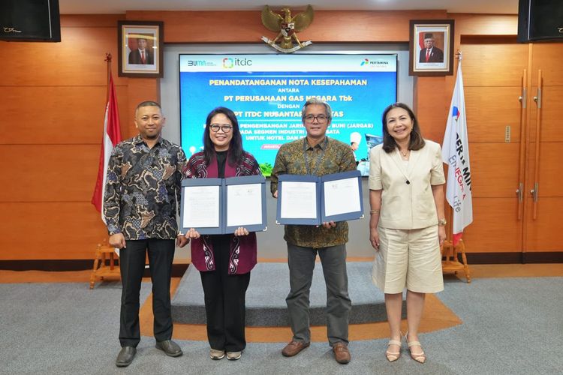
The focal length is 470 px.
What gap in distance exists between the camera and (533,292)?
4.00 metres

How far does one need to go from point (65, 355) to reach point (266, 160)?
2509mm

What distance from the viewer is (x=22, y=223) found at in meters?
4.77

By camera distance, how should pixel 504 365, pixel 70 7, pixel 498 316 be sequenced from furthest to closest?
pixel 70 7 > pixel 498 316 > pixel 504 365

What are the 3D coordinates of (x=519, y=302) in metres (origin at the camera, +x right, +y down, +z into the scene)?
(1.90, 0.92, 3.73)

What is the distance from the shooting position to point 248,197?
2488mm

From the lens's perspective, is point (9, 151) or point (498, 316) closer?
point (498, 316)

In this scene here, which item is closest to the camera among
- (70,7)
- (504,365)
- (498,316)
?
(504,365)

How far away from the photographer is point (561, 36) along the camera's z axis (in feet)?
9.74

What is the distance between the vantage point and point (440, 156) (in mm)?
2615

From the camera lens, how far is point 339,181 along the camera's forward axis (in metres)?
2.51

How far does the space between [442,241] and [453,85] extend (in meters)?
2.53

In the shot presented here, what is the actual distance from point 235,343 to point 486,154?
11.4 ft

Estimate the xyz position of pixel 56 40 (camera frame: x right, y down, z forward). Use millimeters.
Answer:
(-1490, -978, 3090)

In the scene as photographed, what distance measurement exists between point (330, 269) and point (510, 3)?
3.29 metres

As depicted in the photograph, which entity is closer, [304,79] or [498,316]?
[498,316]

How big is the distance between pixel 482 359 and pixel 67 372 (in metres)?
2.36

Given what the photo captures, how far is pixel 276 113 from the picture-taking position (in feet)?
15.1

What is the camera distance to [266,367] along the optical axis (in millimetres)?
2631

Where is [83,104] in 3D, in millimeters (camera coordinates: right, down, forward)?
(-1992, -835, 4695)

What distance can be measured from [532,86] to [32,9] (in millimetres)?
4582

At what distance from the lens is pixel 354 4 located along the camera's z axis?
431 centimetres

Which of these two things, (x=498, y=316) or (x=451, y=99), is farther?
(x=451, y=99)
